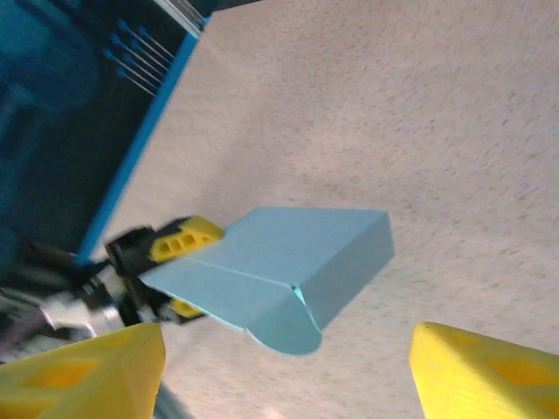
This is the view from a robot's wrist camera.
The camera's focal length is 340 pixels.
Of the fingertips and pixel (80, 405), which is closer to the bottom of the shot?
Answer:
pixel (80, 405)
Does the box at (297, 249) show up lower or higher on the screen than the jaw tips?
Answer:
higher
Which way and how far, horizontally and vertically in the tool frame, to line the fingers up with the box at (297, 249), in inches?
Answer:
right: 0.4 inches and down: 2.3 inches
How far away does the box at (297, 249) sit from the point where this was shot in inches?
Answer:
9.6 inches
